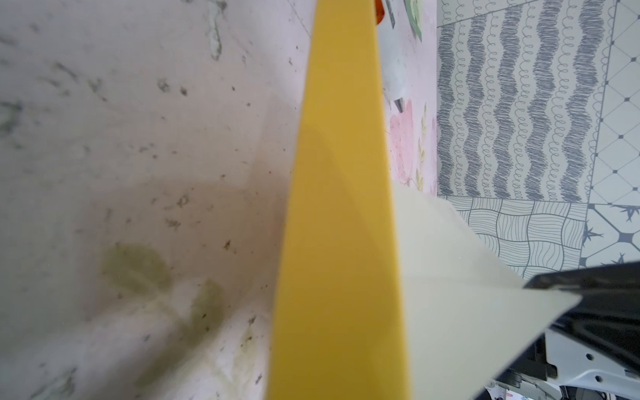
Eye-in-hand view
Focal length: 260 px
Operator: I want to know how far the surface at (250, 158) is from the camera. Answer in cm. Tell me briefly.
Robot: 11 cm or so.
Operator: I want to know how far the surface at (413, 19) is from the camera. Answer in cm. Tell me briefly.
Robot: 32 cm or so.
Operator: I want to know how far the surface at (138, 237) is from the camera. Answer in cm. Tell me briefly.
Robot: 8 cm or so.
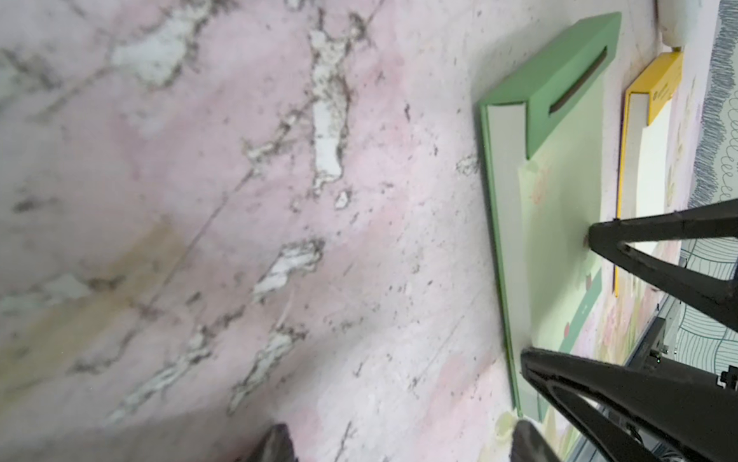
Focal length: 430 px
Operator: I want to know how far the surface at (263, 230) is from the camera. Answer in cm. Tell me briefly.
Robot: 9 cm or so.
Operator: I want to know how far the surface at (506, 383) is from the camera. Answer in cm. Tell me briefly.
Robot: 19 cm or so.
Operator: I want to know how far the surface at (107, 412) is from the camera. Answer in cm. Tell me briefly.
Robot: 7 cm or so.
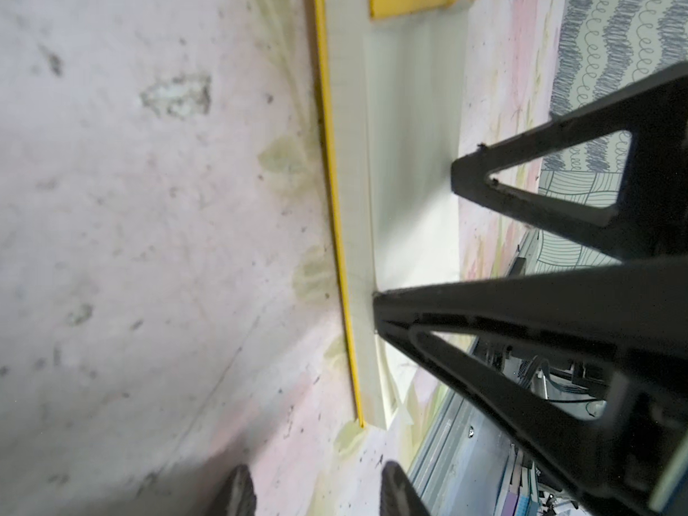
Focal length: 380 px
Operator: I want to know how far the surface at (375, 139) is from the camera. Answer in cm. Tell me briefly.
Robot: 10 cm or so.
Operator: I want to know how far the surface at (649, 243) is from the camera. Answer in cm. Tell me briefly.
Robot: 15 cm or so.
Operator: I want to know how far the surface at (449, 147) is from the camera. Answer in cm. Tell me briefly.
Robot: 16 cm or so.
